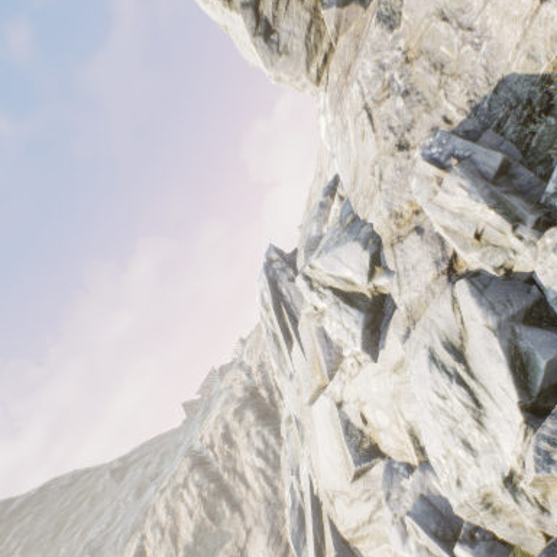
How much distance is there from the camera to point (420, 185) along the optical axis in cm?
1237

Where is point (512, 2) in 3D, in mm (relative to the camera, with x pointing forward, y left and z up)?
(11148, -5390, 6146)

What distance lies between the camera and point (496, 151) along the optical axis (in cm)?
1142

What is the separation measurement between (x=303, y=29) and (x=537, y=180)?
12622mm

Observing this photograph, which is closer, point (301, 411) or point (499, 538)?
point (499, 538)

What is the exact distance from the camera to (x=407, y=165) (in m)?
14.7

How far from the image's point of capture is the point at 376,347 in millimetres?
16449

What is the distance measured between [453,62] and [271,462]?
25.2 meters

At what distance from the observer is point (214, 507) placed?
3275 cm

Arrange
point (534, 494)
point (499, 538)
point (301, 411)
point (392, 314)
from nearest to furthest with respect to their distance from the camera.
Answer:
1. point (534, 494)
2. point (499, 538)
3. point (392, 314)
4. point (301, 411)

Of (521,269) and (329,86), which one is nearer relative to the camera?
(521,269)

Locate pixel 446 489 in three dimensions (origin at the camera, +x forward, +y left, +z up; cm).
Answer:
(1122, -448, -563)

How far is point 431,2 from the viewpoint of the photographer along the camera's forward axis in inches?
533

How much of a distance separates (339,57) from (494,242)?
11702 millimetres

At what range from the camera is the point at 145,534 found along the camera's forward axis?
39.6m

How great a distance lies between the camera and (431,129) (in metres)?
13.8

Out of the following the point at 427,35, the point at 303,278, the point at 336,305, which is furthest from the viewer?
the point at 303,278

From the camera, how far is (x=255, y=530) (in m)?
27.1

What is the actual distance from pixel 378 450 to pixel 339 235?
8.46 meters

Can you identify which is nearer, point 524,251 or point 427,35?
point 524,251

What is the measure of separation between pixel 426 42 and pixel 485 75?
2.54 meters

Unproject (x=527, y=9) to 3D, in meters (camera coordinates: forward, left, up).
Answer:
(10.86, -5.60, 5.86)

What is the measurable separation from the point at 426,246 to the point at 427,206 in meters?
2.05
